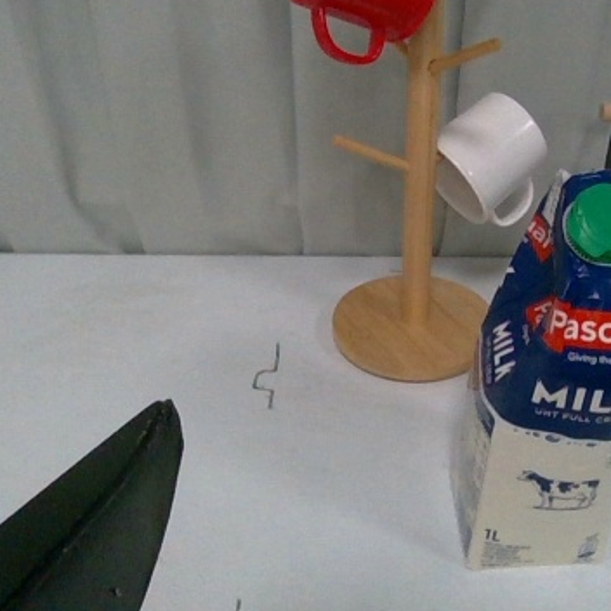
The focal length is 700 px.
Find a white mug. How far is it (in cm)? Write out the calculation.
Pixel: (490, 148)
Edge pixels: (488, 220), (494, 94)
Span in the image = √((494 - 488)² + (220 - 94)²) = 126 px
Actual span ≈ 8.8 cm
Distance from the camera = focal length · actual span / span in the image = 700 · 8.8 / 126 = 48.9 cm
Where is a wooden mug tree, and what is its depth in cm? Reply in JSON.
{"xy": [407, 325], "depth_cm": 52.5}
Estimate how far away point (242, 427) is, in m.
0.45
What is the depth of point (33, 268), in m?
0.61
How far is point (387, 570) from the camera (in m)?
0.36
